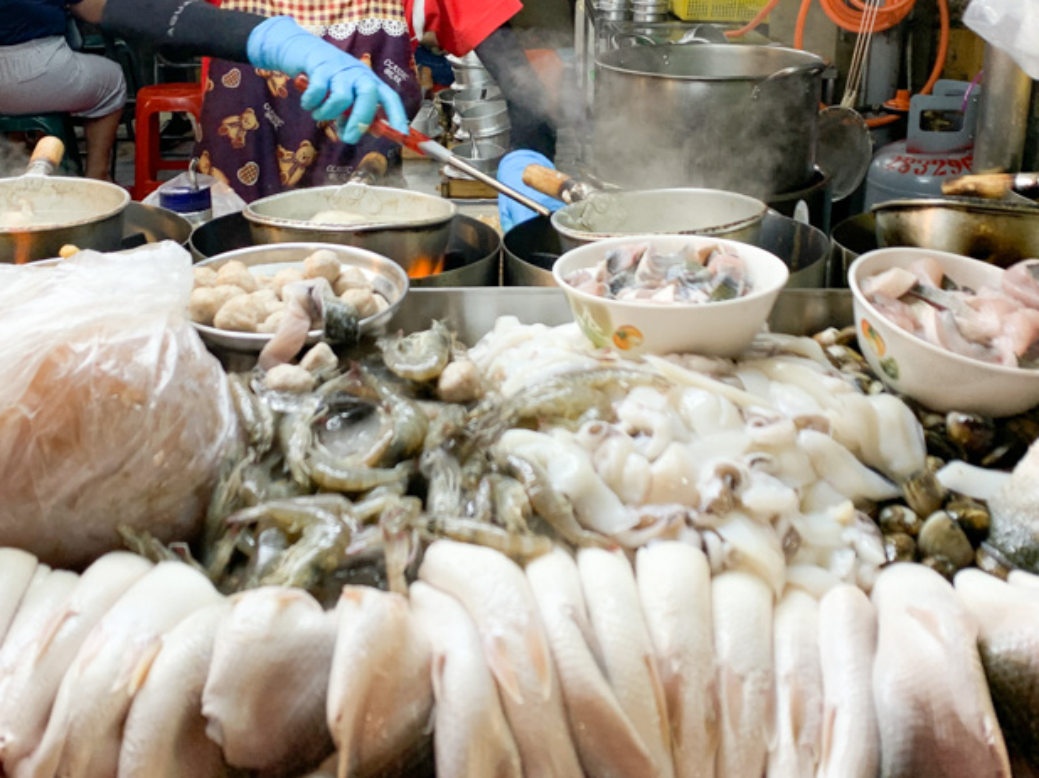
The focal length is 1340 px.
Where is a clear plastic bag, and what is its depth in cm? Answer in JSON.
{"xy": [26, 415], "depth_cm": 79.5}
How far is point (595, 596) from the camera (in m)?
0.756
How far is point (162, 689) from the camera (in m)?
0.704
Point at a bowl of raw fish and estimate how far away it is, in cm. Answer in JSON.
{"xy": [948, 366], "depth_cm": 91.3}
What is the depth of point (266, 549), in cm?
81.9
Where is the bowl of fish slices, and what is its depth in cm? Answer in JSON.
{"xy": [969, 329], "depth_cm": 94.9}
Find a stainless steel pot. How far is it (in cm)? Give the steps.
Location: (706, 117)
Endpoints: (591, 118), (817, 117)
Size in pixels = √((817 - 591)² + (118 - 117)²) = 226 px
Physical size ≈ 24.1 cm
Distance from the camera = focal length × physical size / size in pixels = 1340 × 24.1 / 226 = 142.9 cm
